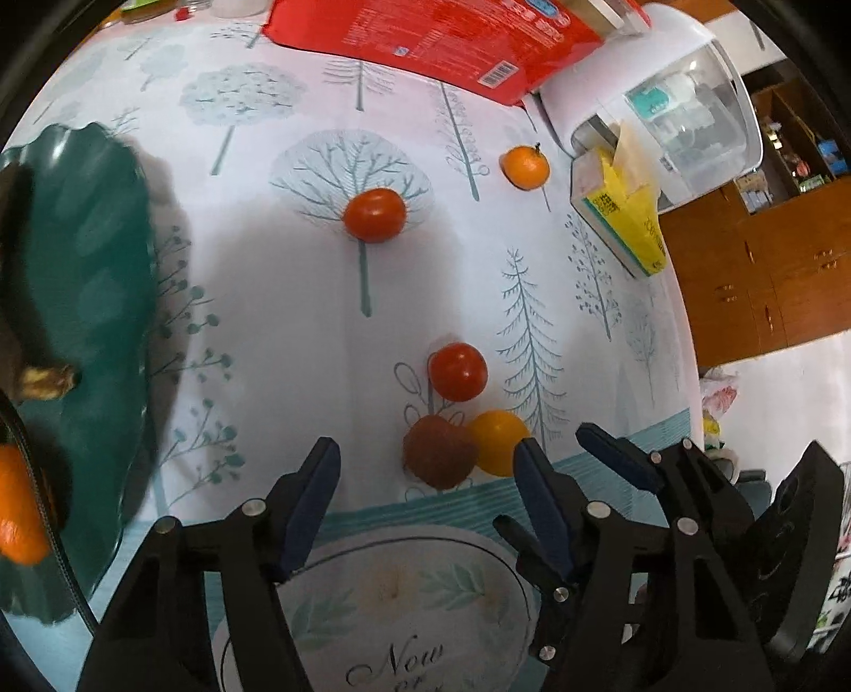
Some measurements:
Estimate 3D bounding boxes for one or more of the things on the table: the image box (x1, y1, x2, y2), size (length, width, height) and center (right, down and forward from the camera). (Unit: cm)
brown round fruit: [403, 415, 478, 490], [2.9, 2.5, 2.8], [0.2, 4.6, 13.6] cm
red cherry tomato: [343, 188, 407, 243], [2.7, 2.1, 2.5], [-2.6, -6.2, 15.1] cm
red cherry tomato: [428, 342, 488, 402], [2.6, 2.2, 2.4], [1.2, 1.3, 15.4] cm

